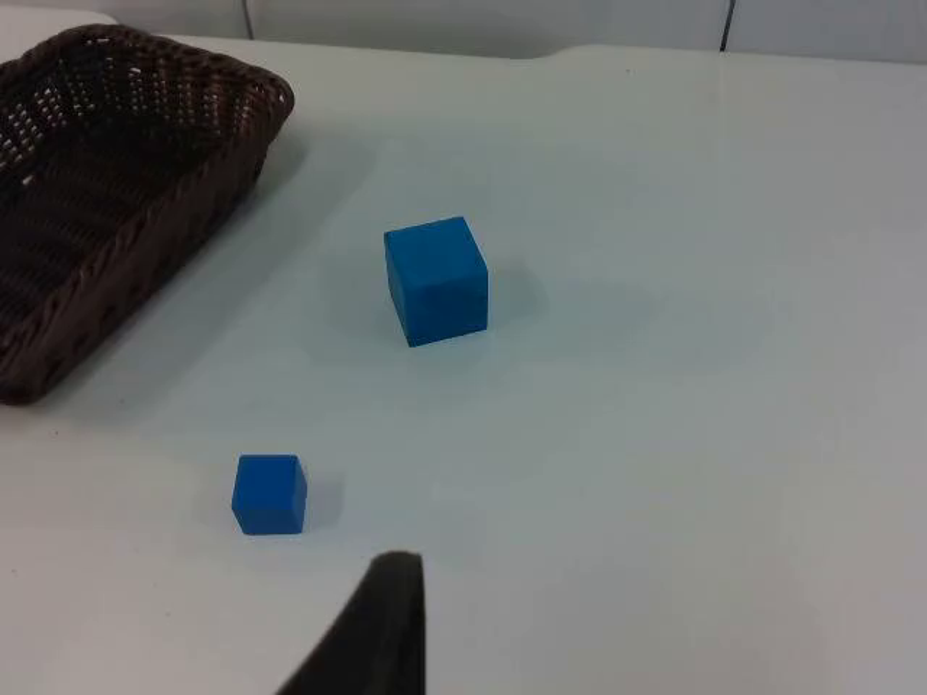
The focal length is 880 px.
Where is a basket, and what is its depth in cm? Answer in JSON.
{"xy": [87, 275], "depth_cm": 46.7}
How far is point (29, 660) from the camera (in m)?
0.404
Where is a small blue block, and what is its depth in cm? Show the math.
Location: (270, 494)
Edges: (269, 455), (269, 535)
Size in the image = 535 - 455 = 80 px
Physical size: about 4.0 cm
Depth = focal length * physical size / size in the image = 880 * 4.0 / 80 = 44.0 cm
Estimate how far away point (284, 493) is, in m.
0.426
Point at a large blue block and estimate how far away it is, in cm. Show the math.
Location: (435, 281)
Edges: (425, 223), (452, 338)
Size in the image = sqrt((452 - 425)^2 + (338 - 223)^2) = 118 px
Physical size: about 6.9 cm
Depth = focal length * physical size / size in the image = 880 * 6.9 / 118 = 51.5 cm
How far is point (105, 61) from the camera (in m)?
0.628
